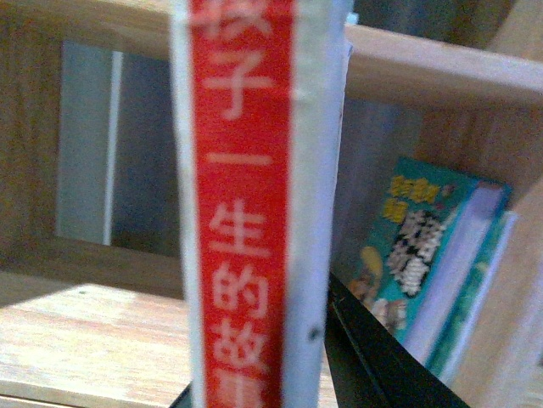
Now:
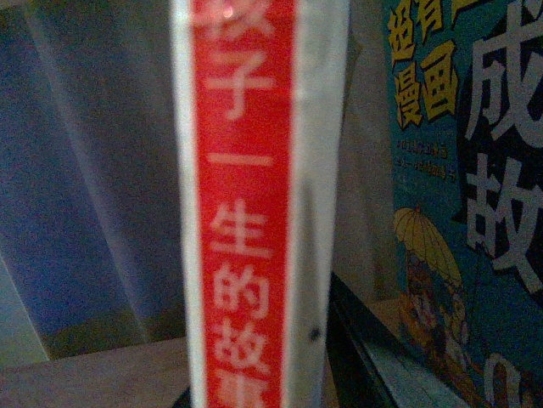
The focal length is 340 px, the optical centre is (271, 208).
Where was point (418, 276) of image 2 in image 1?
[365, 273]
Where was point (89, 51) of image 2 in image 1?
hidden
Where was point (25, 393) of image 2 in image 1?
[127, 266]
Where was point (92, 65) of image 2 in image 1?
hidden
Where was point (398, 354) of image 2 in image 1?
on the gripper
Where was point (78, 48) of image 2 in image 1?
hidden
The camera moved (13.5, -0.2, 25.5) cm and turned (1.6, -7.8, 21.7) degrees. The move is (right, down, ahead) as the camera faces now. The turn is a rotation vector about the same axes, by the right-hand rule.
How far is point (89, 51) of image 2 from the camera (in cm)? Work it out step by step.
Same point in image 1: hidden, so can't triangulate
Depth by eye ≈ 35.8 cm
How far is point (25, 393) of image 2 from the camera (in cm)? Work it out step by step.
Same point in image 1: (127, 266)
Lens distortion: small
With the camera's turn undone = (127, 266) rotated by (-1.6, 7.8, -21.7) degrees = (209, 312)
Disparity in x = 209 - 25 = 184 px
Pixels from centre = 209 - 271 = -62 px
Depth = (focal length × move right - pixels from centre × move ahead) / disparity = (340 × 13.5 - (-62) × 25.5) / 184 = (4590 - (-1581)) / 184 = 6171 / 184 = 33.5 cm
